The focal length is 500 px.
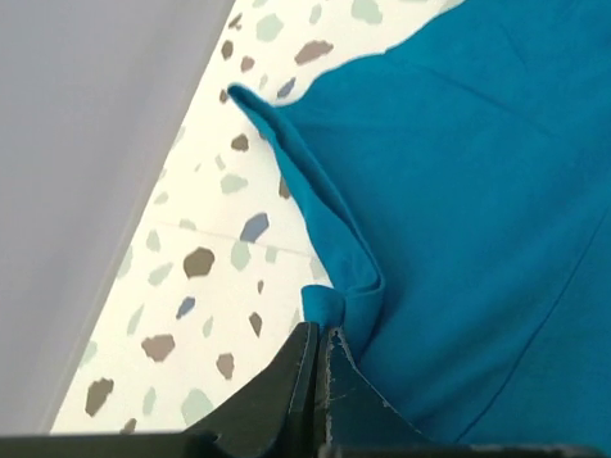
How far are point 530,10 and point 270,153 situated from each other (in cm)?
11.9

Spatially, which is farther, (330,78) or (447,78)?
(330,78)

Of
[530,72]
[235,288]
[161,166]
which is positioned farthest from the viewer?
[161,166]

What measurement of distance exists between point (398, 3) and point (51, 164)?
17.9cm

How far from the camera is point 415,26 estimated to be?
209mm

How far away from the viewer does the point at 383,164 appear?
7.29 inches

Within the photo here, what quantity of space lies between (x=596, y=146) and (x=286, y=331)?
0.397 feet

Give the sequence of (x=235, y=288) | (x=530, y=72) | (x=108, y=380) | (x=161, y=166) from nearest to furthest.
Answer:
(x=530, y=72) < (x=235, y=288) < (x=108, y=380) < (x=161, y=166)

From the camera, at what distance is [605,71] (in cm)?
15.0

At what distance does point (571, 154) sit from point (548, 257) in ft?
0.109

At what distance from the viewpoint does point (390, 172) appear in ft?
0.596

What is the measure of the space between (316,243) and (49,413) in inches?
6.54

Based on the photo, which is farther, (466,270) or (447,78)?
(447,78)

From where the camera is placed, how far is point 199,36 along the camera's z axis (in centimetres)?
30.2

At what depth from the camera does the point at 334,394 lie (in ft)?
0.298

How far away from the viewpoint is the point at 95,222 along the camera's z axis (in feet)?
0.895

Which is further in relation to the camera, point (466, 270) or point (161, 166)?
point (161, 166)

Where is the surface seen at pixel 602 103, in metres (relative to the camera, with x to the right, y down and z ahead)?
(0.090, -0.038, 0.146)

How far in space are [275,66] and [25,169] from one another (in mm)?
127

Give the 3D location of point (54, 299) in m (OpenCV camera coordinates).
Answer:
(-0.126, 0.036, 0.261)

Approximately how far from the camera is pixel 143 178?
0.283 meters

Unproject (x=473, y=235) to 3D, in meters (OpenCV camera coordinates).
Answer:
(0.052, 0.002, 0.152)

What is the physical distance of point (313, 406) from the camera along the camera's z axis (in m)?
0.086
